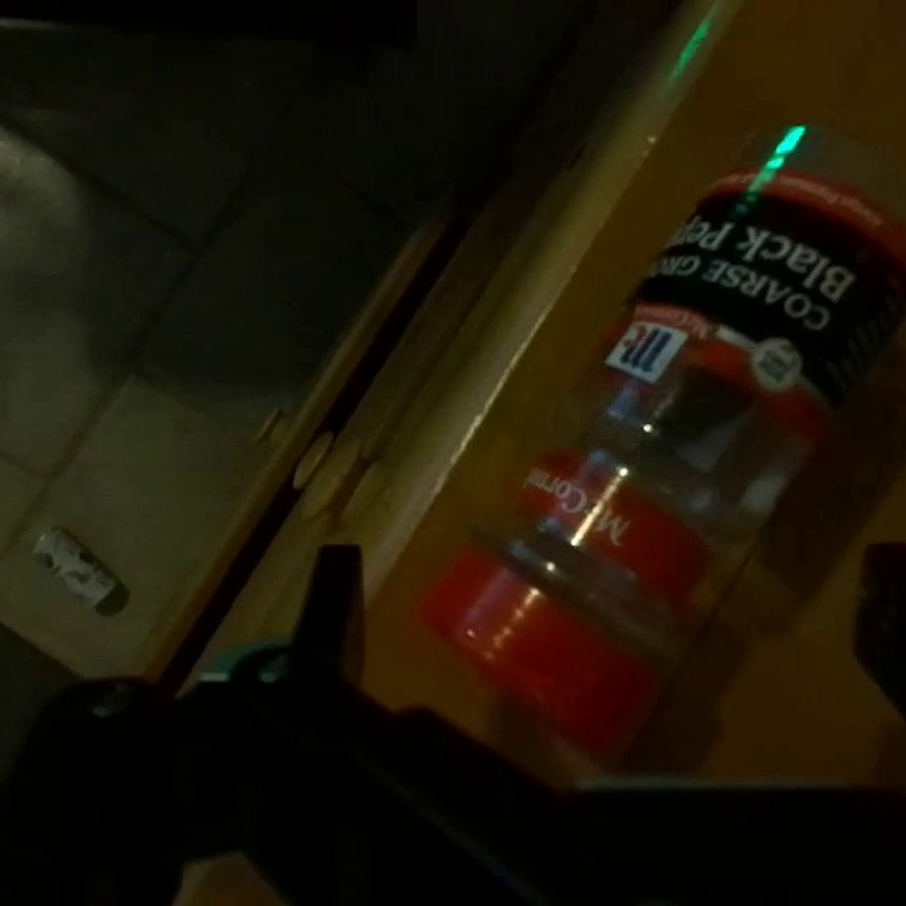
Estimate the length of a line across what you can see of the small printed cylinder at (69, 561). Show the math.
Actual size ≈ 11.8 cm
Opposite edges: (40, 535), (121, 609)
Apparent size = √((121 - 40)² + (609 - 535)²) = 110 px
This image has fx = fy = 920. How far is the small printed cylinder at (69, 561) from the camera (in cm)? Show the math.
Distance from the camera = focal length · actual size / apparent size = 920 · 11.8 / 110 = 98.7 cm
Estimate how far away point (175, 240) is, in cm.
101.5
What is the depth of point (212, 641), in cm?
69.9
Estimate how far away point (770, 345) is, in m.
0.180
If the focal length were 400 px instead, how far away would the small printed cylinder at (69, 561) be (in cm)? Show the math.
Distance from the camera = focal length · actual size / apparent size = 400 · 11.8 / 110 = 42.9 cm
